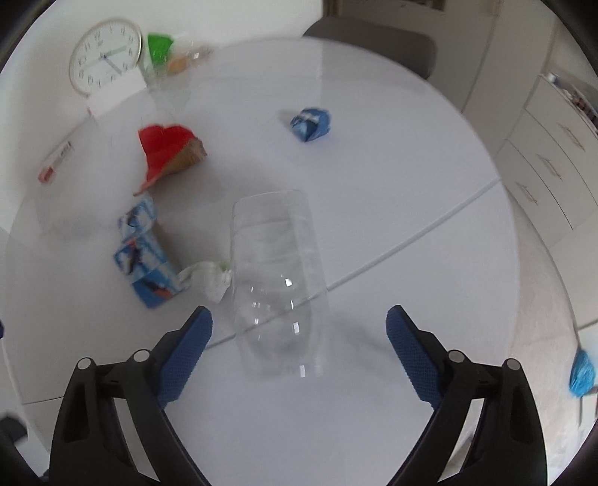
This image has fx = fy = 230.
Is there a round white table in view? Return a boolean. true
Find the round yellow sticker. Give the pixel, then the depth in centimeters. not in frame
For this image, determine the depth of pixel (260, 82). 33.5 centimetres
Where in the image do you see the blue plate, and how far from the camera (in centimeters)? no blue plate in this image
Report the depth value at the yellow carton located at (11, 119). not in view
